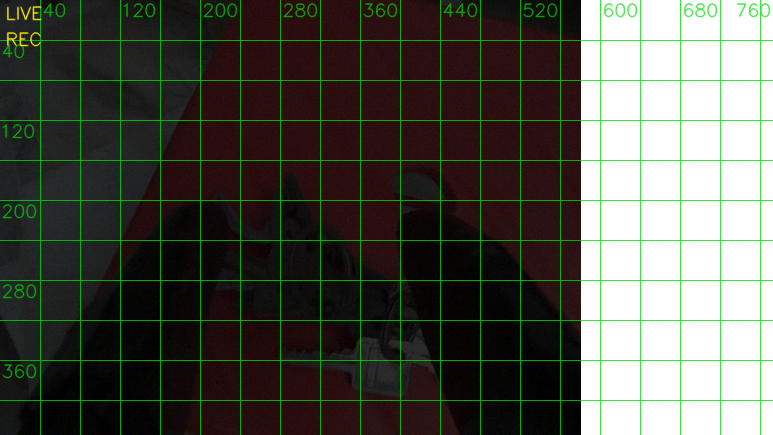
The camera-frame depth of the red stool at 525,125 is 21 cm.
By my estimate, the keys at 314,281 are 17 cm from the camera.
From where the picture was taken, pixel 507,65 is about 22 cm away.
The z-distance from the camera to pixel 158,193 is 19 cm.
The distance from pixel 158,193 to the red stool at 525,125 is 19 cm.
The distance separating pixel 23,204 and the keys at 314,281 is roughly 69 cm.
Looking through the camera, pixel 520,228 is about 18 cm away.
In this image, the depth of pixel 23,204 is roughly 68 cm.
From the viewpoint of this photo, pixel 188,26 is 81 cm away.
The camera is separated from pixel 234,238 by 18 cm.
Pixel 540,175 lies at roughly 20 cm from the camera.
